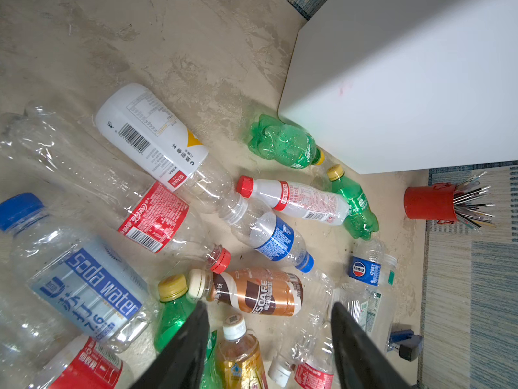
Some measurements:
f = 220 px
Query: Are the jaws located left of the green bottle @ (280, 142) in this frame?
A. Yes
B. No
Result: A
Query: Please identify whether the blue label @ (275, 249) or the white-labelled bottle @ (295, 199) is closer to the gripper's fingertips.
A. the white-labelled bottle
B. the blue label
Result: B
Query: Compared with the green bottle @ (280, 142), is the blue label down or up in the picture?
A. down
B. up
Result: A
